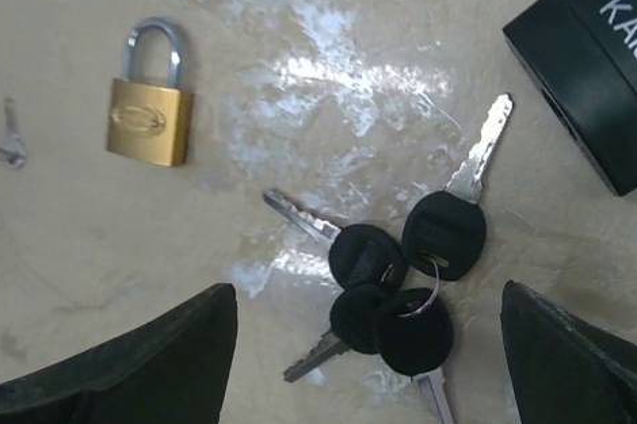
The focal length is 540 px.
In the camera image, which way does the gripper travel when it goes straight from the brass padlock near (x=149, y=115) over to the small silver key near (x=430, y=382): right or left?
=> right
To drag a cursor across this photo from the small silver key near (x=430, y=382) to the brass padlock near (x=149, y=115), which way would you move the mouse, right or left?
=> left
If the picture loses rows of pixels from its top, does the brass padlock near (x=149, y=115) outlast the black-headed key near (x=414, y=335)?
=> no
